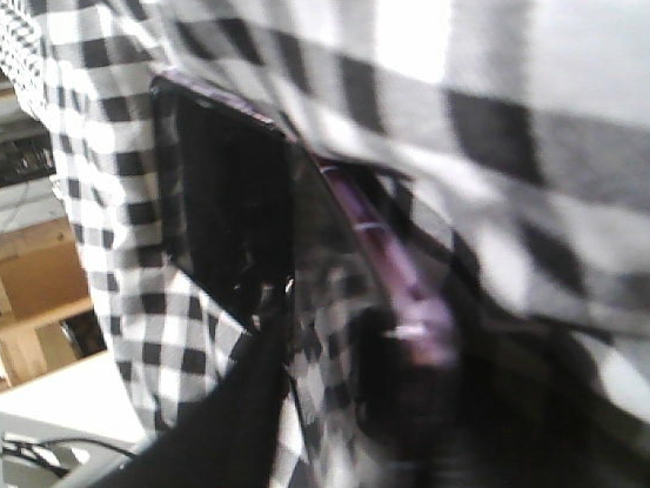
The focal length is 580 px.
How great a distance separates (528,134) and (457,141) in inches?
0.40

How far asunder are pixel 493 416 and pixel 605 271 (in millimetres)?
27

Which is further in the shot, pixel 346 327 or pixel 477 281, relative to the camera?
pixel 346 327

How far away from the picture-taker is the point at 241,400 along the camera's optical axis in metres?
0.084

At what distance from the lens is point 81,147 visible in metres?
0.229

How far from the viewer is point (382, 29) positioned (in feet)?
0.239

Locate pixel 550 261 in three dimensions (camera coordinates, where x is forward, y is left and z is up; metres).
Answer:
(0.072, -0.028, -0.002)

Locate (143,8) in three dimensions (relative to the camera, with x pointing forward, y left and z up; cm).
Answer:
(13.4, 4.2, 5.5)

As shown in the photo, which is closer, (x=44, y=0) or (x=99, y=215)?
(x=44, y=0)

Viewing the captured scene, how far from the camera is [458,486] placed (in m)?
0.064

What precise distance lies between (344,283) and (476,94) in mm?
54

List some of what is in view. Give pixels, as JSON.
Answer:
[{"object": "shelf", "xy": [32, 280]}]

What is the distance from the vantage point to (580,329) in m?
0.078

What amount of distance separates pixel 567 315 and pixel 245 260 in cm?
10.7

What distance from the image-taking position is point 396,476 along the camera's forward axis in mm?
94

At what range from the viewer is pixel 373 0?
0.072 meters

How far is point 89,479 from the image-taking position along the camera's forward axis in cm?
49.4

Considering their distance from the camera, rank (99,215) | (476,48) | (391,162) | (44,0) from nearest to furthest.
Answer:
(476,48)
(391,162)
(44,0)
(99,215)
